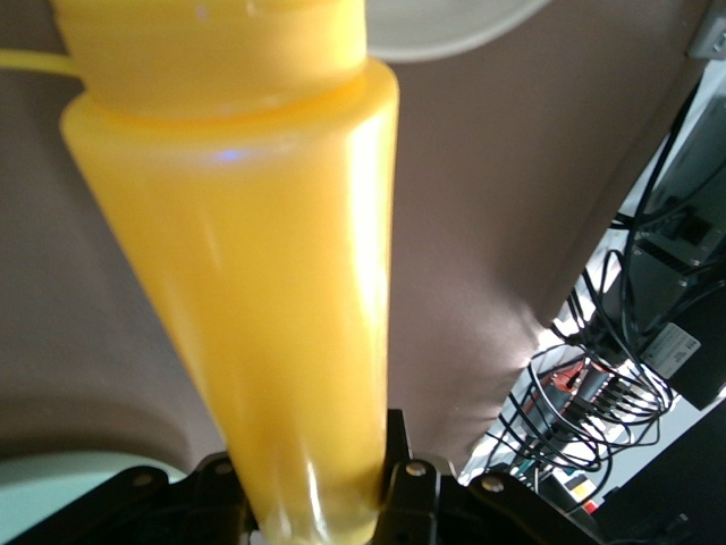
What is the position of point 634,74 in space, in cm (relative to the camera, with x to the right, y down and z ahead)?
(15.6, -11.6, 25.1)

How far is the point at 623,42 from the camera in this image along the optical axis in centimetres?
23.0

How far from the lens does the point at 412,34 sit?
0.483 feet

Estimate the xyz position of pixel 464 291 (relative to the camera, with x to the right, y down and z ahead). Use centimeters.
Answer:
(6.8, 1.2, 30.1)

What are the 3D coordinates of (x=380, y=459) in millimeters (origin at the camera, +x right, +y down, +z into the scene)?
(4, 48, 114)

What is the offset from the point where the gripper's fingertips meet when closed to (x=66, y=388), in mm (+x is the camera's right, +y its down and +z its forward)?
(-115, -12, 18)

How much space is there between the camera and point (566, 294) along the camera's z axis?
0.40 metres

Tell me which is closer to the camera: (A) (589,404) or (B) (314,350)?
(B) (314,350)

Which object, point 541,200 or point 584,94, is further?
point 541,200

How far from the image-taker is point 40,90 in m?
0.12

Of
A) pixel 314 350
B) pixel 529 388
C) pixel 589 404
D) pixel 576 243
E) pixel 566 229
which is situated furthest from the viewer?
pixel 589 404

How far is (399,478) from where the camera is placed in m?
0.11

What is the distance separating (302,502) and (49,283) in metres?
0.12

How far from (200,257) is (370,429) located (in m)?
0.06

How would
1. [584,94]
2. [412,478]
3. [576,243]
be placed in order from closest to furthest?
1. [412,478]
2. [584,94]
3. [576,243]

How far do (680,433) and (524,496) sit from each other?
65.3cm

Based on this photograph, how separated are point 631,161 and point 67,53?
330mm

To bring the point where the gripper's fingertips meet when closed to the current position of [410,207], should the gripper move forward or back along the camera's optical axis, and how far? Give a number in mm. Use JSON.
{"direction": "forward", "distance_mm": 60}

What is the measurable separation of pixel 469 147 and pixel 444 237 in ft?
0.18

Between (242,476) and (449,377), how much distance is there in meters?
0.29

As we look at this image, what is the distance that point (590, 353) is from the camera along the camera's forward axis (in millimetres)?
459

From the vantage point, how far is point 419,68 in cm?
17.7

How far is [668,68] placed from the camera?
265 millimetres

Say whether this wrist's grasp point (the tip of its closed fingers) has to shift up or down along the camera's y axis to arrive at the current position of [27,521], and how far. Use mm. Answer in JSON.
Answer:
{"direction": "down", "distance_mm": 41}

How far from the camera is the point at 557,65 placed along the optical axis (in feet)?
0.71

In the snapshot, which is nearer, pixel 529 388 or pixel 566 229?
pixel 566 229

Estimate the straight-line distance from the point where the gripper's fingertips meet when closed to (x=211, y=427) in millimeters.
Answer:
116
